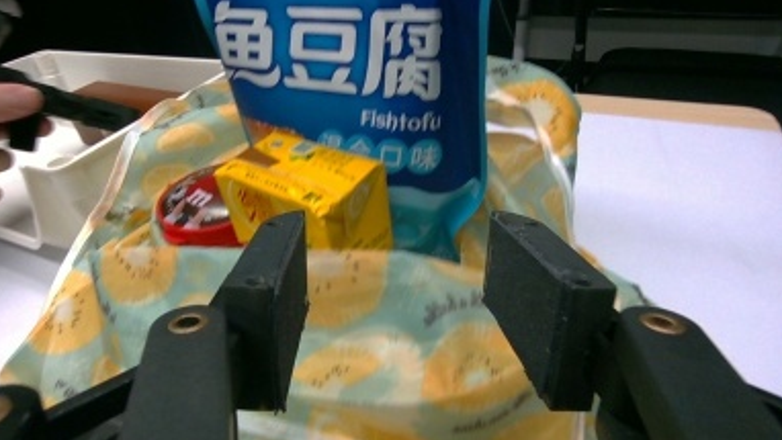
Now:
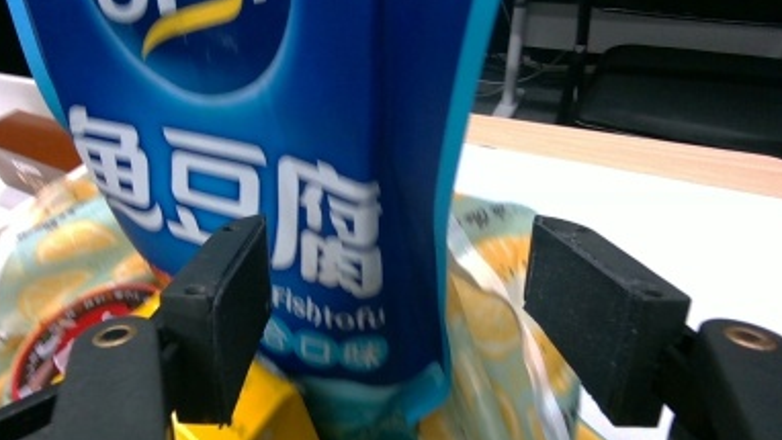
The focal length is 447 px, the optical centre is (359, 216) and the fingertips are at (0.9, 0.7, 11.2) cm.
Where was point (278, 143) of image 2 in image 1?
[372, 1]
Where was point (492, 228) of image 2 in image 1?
[510, 77]
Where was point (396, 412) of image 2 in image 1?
[442, 224]
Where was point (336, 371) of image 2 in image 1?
[404, 176]
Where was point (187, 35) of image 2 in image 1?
out of view
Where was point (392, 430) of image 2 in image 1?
[439, 239]
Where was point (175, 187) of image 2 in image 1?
[292, 49]
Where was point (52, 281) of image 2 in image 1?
[164, 168]
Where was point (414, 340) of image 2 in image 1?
[460, 154]
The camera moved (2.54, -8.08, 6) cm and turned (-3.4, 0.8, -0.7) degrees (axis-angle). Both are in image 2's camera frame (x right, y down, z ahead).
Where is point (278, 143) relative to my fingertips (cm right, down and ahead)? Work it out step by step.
In image 1: (372, 1)
Lens distortion: small
Without the rotation = (372, 1) rotated by (3.4, -0.8, 0.7) degrees = (369, -32)
Shift in y = -32 - 143 = -175 px
Pixels from centre = -32 - 216 = -248 px
Depth = (focal length · move down - pixels from centre · move ahead) / shift = (447 · (-8.08) - (-248) · 6) / (-175) = (-3611.76 - (-1488)) / (-175) = -2123.76 / (-175) = 12.1 cm
Right of the camera = (x - centre x) · depth / focal length = (278 - 359) · 12.1 / 447 = -2.2 cm
Down from the camera = (y - centre y) · depth / focal length = (143 - 216) · 12.1 / 447 = -2.0 cm
From the fingertips = (right, down, depth) - fingertips = (-2.2, -2.0, 12.1) - (0.9, 0.7, 11.2) = (-3.1, -2.7, 0.9) cm
Between the fingers? no
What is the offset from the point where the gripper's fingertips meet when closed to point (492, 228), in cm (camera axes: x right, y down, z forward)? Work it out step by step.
In image 1: (510, 77)
Lens distortion: small
Without the rotation = (510, 77) rotated by (3.4, -0.8, 0.7) degrees = (508, 50)
Shift in y = 50 - 228 = -178 px
Pixels from centre = 50 - 216 = -166 px
Depth = (focal length · move down - pixels from centre · move ahead) / shift = (447 · (-8.08) - (-166) · 6) / (-178) = (-3611.76 - (-996)) / (-178) = -2615.76 / (-178) = 14.7 cm
Right of the camera = (x - centre x) · depth / focal length = (492 - 359) · 14.7 / 447 = 4.4 cm
Down from the camera = (y - centre y) · depth / focal length = (228 - 216) · 14.7 / 447 = 0.4 cm
From the fingertips = (right, down, depth) - fingertips = (4.4, 0.4, 14.7) - (0.9, 0.7, 11.2) = (3.5, -0.3, 3.5) cm
Between the fingers? no
